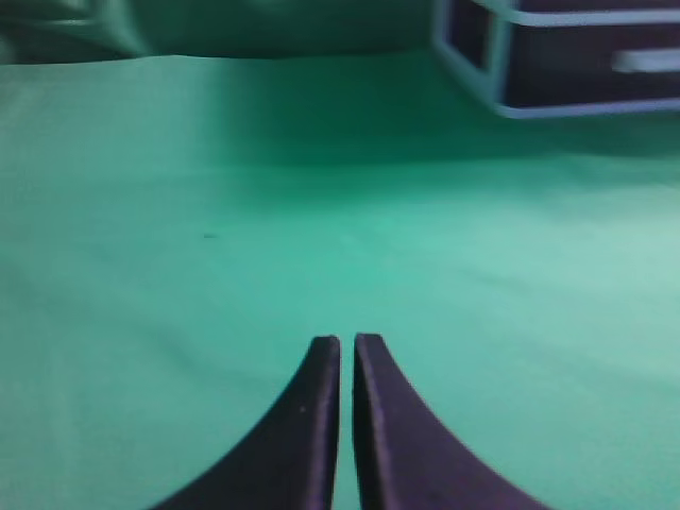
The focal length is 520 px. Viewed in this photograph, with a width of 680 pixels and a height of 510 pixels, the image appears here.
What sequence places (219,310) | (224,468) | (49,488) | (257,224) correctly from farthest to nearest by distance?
(257,224)
(219,310)
(49,488)
(224,468)

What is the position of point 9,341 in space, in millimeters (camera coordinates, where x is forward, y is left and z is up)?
(302, 189, -59)

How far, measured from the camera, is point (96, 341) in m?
0.303

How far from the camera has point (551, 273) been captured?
1.164ft

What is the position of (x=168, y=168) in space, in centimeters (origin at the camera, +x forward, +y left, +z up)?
(45.2, 14.8, 6.0)

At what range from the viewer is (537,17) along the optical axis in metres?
0.494

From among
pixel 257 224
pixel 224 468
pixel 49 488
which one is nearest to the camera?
pixel 224 468

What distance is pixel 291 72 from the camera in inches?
25.20

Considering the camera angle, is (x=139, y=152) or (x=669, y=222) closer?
(x=669, y=222)

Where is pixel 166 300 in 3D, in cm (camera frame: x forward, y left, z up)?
(32.9, 10.9, -3.9)

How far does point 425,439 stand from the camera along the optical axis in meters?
0.077

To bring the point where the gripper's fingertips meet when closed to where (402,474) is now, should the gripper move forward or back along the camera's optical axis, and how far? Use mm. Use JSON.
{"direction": "back", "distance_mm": 53}

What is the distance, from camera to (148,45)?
26.17 inches

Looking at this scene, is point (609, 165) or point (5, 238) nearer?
point (5, 238)

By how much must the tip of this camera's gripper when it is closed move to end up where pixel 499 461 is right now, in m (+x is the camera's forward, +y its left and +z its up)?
(0.129, -0.074, -0.074)

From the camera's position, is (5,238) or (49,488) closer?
(49,488)

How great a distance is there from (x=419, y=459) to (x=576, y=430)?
0.228 metres

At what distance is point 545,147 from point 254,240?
0.978 feet

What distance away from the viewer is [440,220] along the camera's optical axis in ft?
1.318

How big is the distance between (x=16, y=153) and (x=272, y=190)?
0.779ft

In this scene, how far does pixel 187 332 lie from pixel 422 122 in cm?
33.6

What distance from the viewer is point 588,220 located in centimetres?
40.4

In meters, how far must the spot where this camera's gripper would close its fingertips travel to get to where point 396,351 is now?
0.186

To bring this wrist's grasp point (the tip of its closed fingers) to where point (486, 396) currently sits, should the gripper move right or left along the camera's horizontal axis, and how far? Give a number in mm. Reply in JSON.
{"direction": "right", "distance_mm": 75}

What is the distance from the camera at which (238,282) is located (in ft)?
1.125

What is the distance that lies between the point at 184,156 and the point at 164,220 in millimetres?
96

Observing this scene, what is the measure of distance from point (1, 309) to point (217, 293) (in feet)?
0.422
